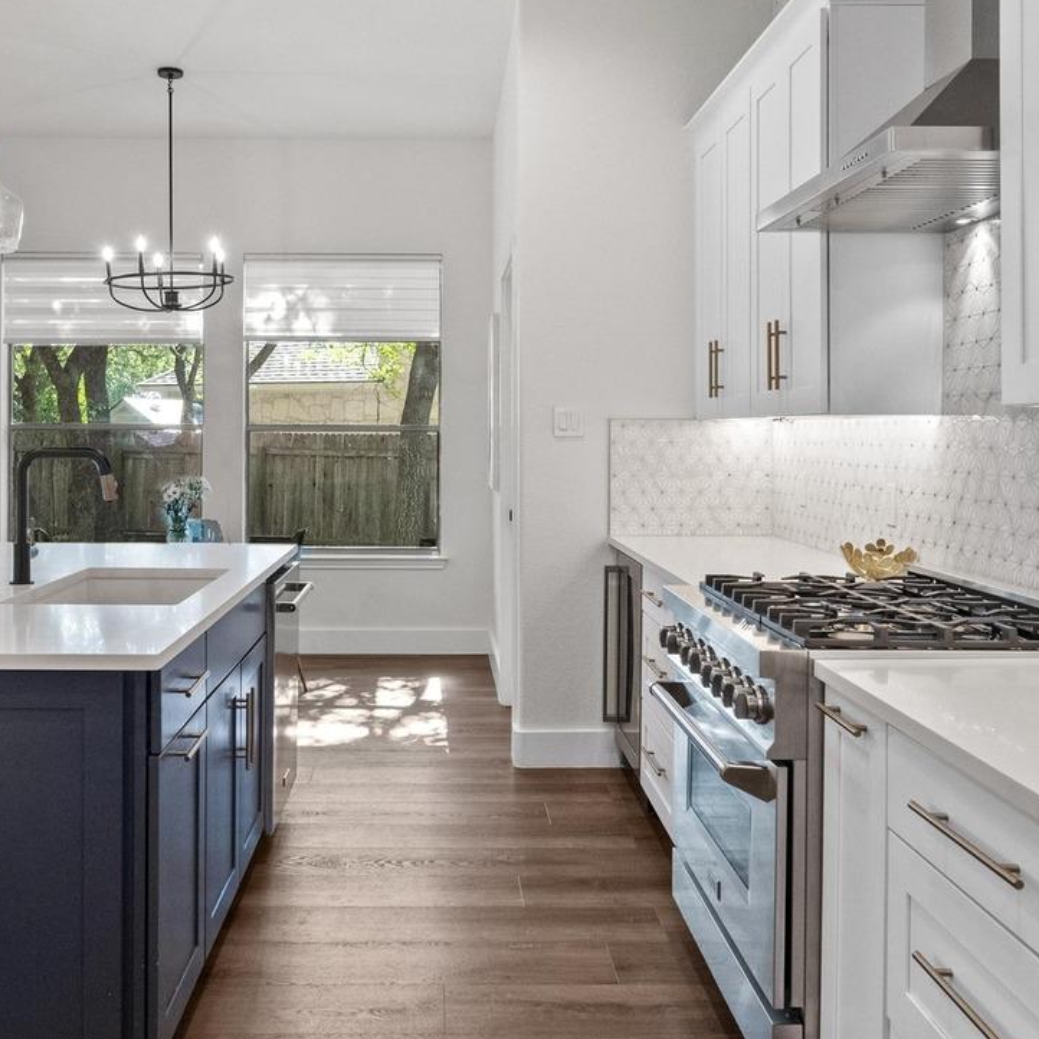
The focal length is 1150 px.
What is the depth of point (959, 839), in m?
1.482
